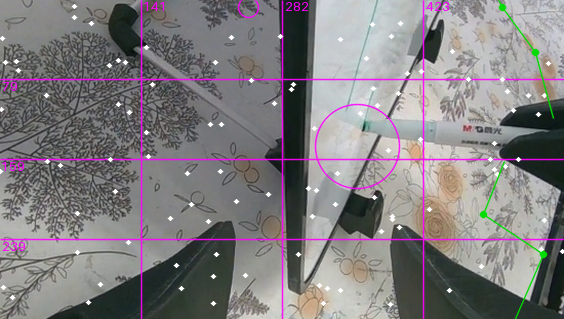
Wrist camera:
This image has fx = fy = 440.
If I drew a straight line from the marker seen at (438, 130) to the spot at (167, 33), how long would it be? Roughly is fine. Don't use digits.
fifteen centimetres
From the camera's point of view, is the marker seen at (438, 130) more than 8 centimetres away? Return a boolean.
true
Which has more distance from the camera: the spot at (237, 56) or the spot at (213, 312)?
the spot at (237, 56)
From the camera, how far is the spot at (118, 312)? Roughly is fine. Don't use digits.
eight centimetres
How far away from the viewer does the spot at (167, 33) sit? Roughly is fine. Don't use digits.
twenty-four centimetres
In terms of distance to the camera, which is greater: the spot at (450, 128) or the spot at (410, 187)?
the spot at (410, 187)
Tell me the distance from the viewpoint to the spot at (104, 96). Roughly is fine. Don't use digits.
twenty-one centimetres
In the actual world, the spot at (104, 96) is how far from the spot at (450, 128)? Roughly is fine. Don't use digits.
fifteen centimetres
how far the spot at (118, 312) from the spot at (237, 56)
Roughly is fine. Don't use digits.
twenty centimetres
